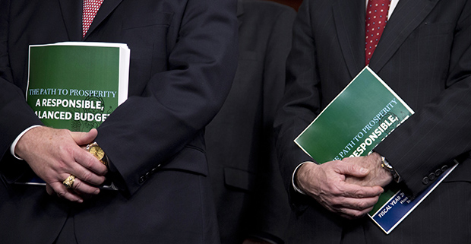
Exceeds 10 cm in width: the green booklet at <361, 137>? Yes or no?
Yes.

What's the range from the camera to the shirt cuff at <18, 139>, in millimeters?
Approximately 1735 mm.

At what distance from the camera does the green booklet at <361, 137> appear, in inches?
Approximately 72.9 in.

